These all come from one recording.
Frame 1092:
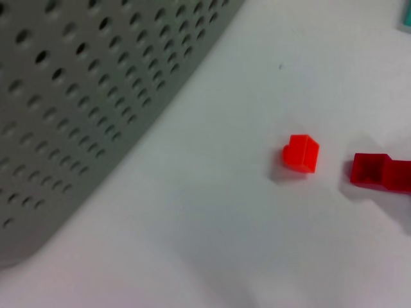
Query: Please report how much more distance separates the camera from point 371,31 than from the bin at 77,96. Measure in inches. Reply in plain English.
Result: By about 3.8 inches.
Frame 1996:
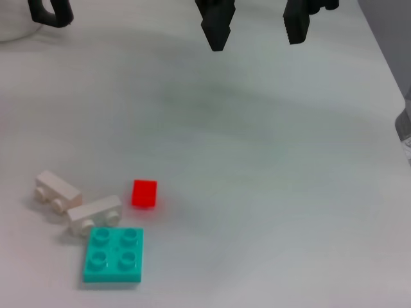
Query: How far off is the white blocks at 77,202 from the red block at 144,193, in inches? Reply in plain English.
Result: Looks like 1.7 inches.
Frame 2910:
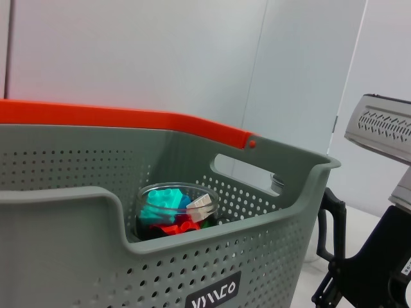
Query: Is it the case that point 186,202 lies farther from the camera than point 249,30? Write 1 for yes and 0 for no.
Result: 0
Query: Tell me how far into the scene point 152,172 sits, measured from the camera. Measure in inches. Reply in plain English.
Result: Looks like 21.1 inches.
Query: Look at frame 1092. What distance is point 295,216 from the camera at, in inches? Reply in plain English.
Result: Estimated at 7.9 inches.
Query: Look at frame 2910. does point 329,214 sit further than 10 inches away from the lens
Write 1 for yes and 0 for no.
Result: 1
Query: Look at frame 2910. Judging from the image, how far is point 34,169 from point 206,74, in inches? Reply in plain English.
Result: Best guess: 11.3 inches.
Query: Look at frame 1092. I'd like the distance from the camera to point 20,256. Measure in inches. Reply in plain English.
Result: Close to 6.8 inches.
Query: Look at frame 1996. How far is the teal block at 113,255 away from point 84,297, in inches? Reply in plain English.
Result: It comes to 1.0 inches.
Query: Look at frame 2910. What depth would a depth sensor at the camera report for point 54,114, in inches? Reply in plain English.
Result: The camera is 16.9 inches from point 54,114.
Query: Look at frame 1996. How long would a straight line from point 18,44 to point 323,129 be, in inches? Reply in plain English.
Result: Around 12.3 inches, point to point.
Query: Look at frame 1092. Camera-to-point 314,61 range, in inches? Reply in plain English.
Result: I'd say 8.6 inches.
